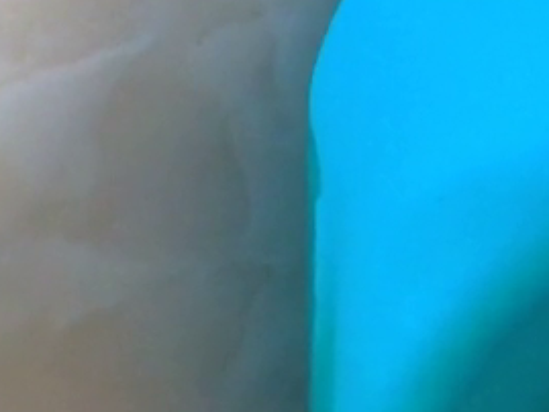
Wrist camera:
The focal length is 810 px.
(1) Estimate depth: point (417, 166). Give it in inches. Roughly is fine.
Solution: ~5 inches
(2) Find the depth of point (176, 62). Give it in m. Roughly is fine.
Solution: ~0.10 metres
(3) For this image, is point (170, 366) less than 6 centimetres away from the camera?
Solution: no
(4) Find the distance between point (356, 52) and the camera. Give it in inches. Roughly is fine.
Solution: ~4 inches
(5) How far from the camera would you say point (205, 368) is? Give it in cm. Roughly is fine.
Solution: ~11 centimetres
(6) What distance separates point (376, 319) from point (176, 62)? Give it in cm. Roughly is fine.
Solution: ~5 centimetres
